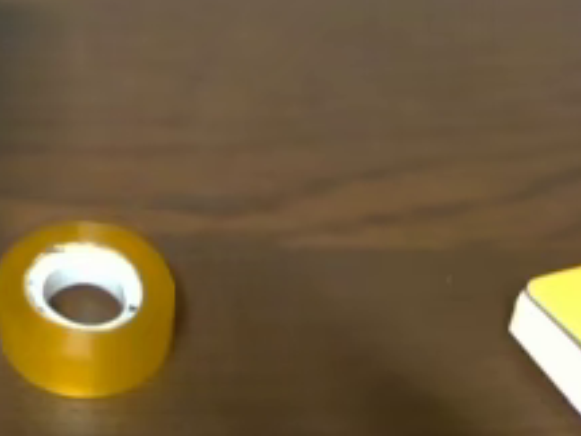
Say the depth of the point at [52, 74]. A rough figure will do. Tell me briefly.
It's roughly 0.36 m from the lens.

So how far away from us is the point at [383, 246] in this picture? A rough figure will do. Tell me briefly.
Around 0.32 m.

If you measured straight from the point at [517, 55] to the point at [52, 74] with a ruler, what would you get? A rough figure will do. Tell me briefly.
Just about 0.22 m.

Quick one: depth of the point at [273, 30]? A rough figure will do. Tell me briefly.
It's about 0.41 m away.

